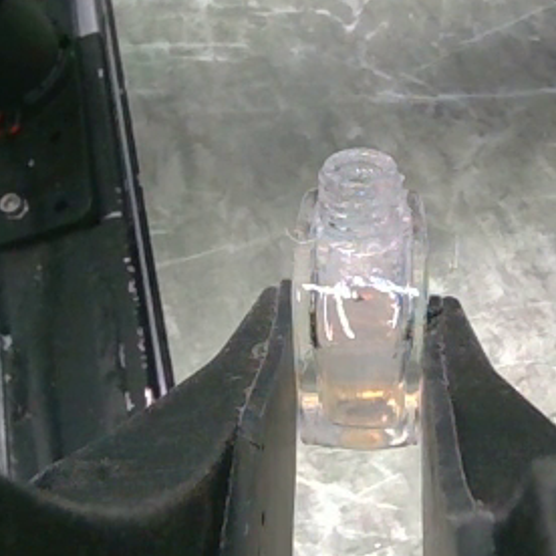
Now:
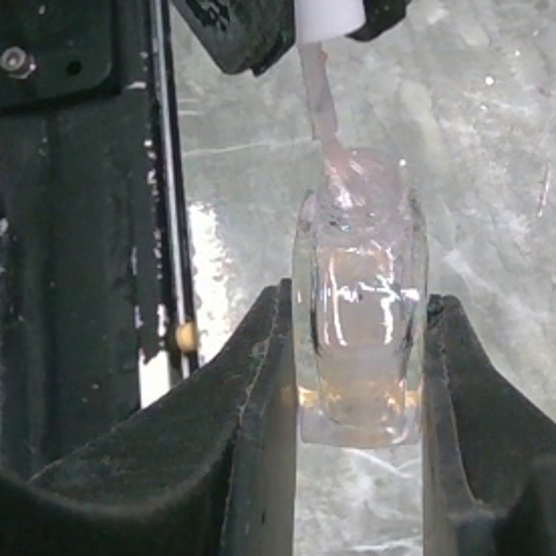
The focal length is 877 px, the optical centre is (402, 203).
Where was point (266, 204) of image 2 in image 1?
[229, 295]
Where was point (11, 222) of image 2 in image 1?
[14, 337]
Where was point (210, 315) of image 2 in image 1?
hidden
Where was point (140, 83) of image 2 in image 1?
[116, 213]
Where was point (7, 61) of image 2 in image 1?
[5, 205]
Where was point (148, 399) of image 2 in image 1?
hidden
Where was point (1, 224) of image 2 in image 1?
[6, 340]
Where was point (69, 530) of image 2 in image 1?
on the gripper
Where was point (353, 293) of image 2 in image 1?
moved
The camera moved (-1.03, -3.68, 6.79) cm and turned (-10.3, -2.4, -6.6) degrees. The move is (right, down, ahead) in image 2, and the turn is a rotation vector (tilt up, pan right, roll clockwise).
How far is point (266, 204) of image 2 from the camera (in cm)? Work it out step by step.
Same point in image 1: (229, 295)
Lens distortion: small
Without the rotation = (229, 295) rotated by (10.3, 2.4, 6.6) degrees = (267, 119)
Disparity in y = 119 − 204 = -85 px
Pixels from centre = 119 − 203 = -84 px
Depth = (focal length × move down − pixels from centre × move ahead) ÷ disparity = (877 × (-3.68) − (-84) × 6.79) ÷ (-85) = (-3227.36 − (-570.36)) ÷ (-85) = -2657 ÷ (-85) = 31.3 cm
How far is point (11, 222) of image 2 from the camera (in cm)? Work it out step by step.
Same point in image 1: (14, 337)
Lens distortion: small
Without the rotation = (14, 337) rotated by (10.3, 2.4, 6.6) degrees = (56, 136)
Disparity in y = 136 − 222 = -86 px
Pixels from centre = 136 − 203 = -67 px
Depth = (focal length × move down − pixels from centre × move ahead) ÷ disparity = (877 × (-3.68) − (-67) × 6.79) ÷ (-86) = (-3227.36 − (-454.93)) ÷ (-86) = -2772.43 ÷ (-86) = 32.2 cm
